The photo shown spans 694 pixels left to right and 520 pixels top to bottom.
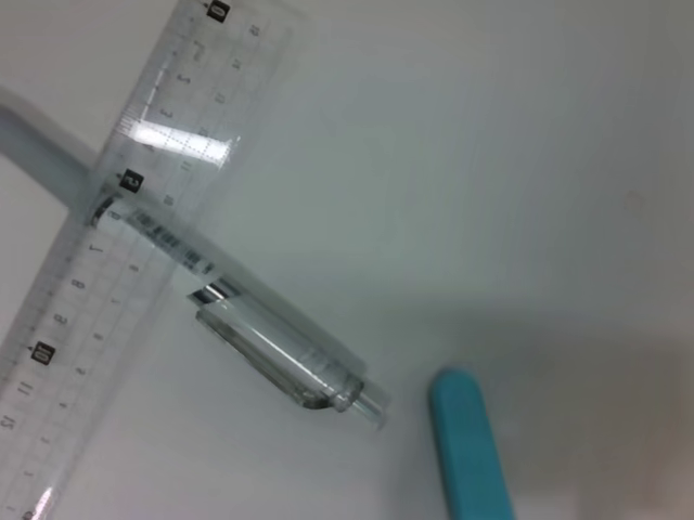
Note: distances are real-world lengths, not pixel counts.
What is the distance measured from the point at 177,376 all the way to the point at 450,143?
0.10 m

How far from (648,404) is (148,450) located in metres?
0.15

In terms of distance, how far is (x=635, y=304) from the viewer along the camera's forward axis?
0.664ft

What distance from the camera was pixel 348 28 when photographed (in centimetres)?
19.7

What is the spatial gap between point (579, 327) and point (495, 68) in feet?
0.27

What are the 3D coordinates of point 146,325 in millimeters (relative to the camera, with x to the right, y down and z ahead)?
(-57, 18, 181)

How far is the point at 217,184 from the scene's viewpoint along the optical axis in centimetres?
18.6

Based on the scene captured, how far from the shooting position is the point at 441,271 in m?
0.19

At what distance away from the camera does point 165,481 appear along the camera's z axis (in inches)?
7.02

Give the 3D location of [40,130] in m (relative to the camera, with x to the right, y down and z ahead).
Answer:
(-0.086, -0.036, 0.181)

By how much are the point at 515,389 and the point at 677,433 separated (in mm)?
53

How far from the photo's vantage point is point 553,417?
0.642 feet

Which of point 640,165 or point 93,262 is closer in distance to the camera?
point 93,262

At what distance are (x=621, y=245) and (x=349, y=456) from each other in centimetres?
10.4

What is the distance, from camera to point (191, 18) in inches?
7.45

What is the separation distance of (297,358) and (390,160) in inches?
2.52

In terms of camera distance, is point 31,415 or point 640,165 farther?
point 640,165

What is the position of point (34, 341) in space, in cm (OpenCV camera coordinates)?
(-8.5, 2.1, 17.6)

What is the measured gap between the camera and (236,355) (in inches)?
7.24

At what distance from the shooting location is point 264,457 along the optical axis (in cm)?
18.3
